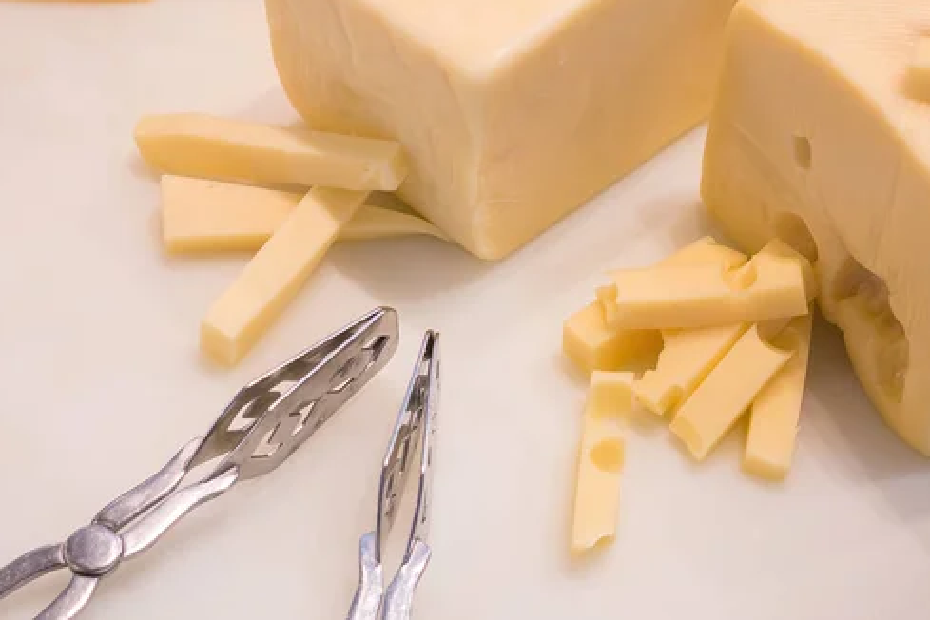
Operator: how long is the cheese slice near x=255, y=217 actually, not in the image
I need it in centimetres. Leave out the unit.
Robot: 9
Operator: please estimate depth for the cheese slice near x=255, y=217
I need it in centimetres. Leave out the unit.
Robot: 62
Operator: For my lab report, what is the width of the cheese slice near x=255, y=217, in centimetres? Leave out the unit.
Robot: 2
